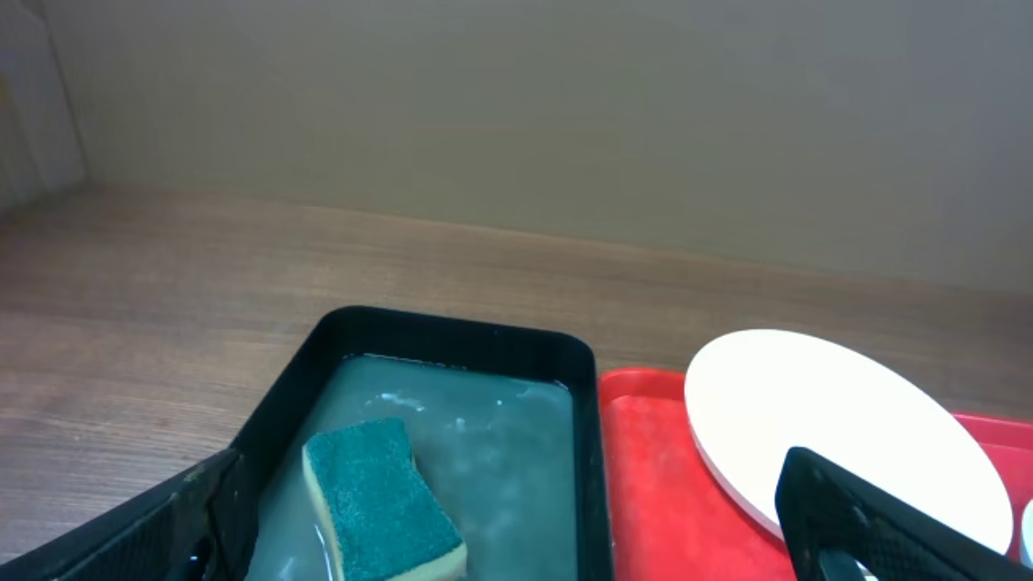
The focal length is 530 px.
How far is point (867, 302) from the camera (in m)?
0.567
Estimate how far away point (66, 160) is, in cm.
60.9
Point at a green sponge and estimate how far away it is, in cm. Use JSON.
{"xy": [393, 535], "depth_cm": 23.5}
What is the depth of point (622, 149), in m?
0.580
